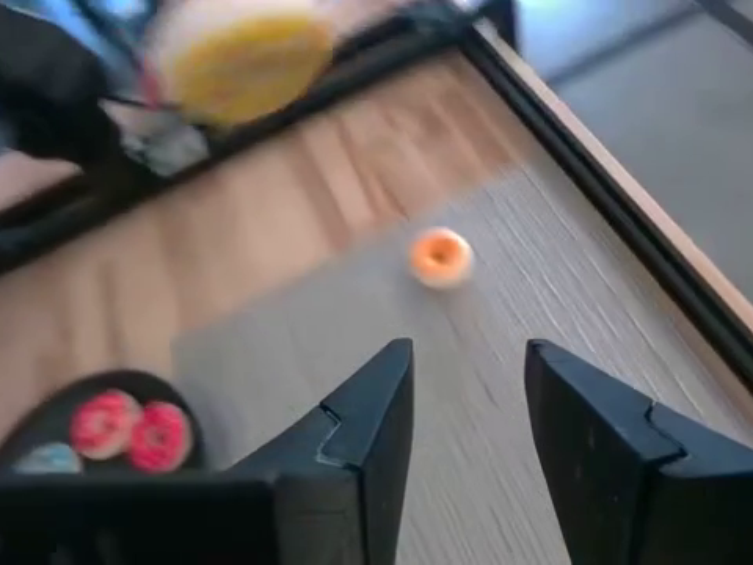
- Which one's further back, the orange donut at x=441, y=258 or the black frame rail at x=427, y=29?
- the black frame rail
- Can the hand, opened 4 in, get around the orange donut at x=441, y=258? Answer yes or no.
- yes
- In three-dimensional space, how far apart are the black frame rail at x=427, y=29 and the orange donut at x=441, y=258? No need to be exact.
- about 27 cm
